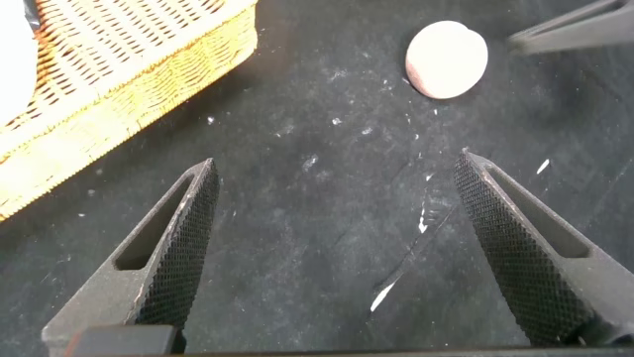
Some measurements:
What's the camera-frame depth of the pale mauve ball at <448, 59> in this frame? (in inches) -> I'd estimate 11.1 in.
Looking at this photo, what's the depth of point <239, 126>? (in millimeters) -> Looks like 268 mm.
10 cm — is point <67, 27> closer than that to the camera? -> no
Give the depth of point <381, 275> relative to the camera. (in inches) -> 10.1 in.
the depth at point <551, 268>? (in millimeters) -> Close to 73 mm.
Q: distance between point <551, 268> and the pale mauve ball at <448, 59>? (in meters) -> Somewhere around 0.252 m.
